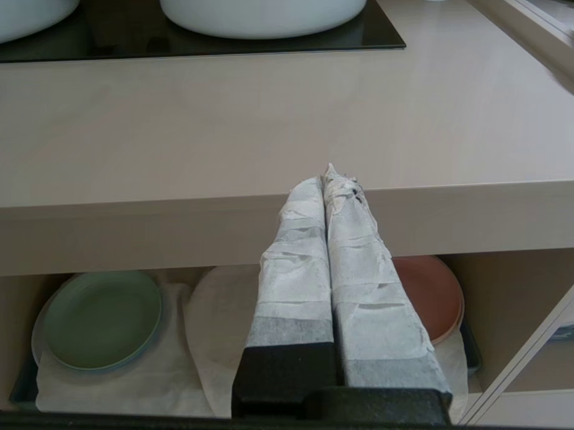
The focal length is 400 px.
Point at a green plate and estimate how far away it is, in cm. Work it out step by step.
Position in the image: (105, 308)
Edges: (44, 323), (159, 318)
Size in the image = √((159 − 44)² + (323 − 318)²) = 115 px
Physical size ≈ 19.4 cm
Depth = focal length × physical size / size in the image = 400 × 19.4 / 115 = 67.5 cm
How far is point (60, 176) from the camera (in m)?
0.327
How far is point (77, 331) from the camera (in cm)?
68.4
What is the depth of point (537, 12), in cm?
53.4
